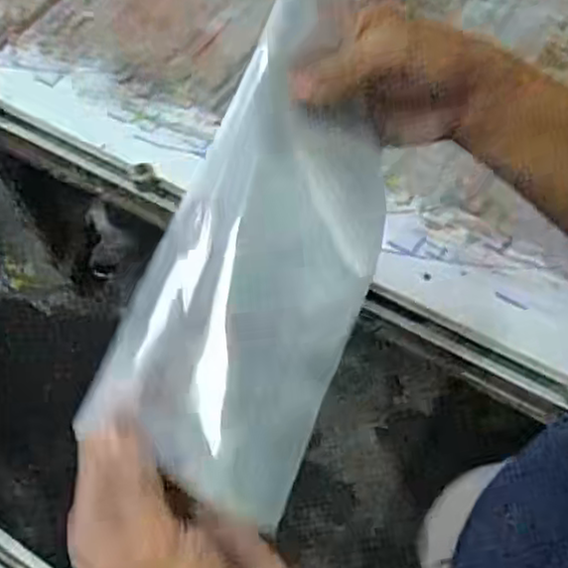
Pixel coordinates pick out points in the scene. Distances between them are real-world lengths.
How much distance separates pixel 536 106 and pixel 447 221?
0.433 metres

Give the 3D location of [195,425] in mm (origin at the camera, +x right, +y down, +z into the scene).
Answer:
(-40, 64, 322)

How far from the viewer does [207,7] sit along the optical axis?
1.111 meters

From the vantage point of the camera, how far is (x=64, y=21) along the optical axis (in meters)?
1.094

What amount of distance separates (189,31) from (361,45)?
0.786 m

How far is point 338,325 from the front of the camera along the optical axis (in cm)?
35.2

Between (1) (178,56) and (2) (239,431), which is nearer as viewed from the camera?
(2) (239,431)

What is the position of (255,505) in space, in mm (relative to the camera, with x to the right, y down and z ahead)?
(-12, 97, 309)

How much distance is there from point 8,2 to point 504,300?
2.864 feet

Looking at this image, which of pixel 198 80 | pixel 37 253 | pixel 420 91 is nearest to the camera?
pixel 420 91

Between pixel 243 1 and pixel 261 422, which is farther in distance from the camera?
pixel 243 1

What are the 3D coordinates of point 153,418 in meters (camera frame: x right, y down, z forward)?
(-0.059, 0.061, 0.324)

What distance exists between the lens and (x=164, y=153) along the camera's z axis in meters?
0.938

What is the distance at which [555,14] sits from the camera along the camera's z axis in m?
1.042

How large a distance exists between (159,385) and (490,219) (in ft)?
2.023

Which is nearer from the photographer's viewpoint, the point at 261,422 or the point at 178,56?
the point at 261,422

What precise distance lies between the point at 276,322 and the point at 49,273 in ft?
4.710

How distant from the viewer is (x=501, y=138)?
1.435ft

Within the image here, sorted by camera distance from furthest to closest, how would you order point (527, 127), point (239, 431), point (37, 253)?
point (37, 253) > point (527, 127) > point (239, 431)

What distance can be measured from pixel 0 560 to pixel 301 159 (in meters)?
0.514

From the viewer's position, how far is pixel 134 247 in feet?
4.717

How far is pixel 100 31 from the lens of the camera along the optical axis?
3.601ft

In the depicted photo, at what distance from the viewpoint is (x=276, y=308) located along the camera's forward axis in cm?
34.3
